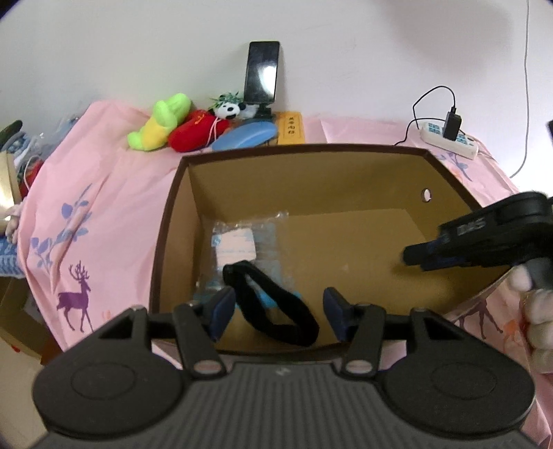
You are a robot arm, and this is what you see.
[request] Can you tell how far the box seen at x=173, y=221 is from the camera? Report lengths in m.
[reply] roughly 0.212 meters
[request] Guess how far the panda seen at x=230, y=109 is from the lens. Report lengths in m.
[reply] roughly 0.516 meters
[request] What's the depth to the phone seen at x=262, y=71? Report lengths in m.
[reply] roughly 0.502 meters
